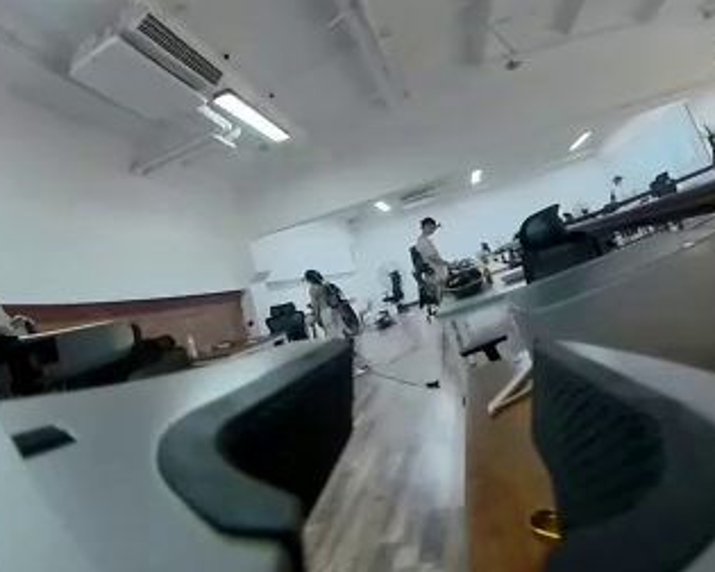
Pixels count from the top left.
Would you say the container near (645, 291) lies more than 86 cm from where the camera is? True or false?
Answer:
false
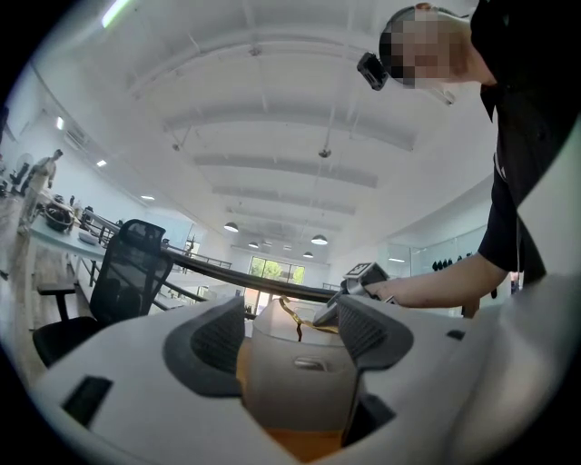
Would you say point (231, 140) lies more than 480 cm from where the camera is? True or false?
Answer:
false
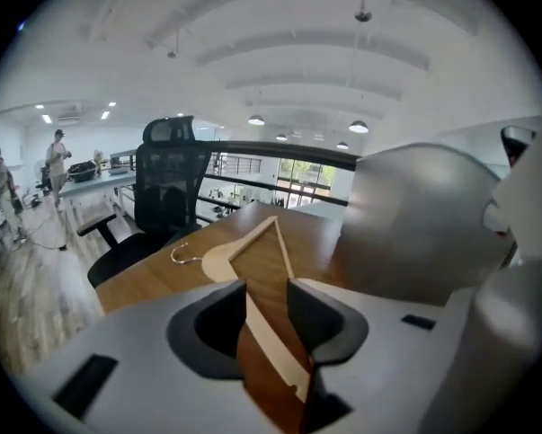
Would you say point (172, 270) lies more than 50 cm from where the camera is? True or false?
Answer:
false
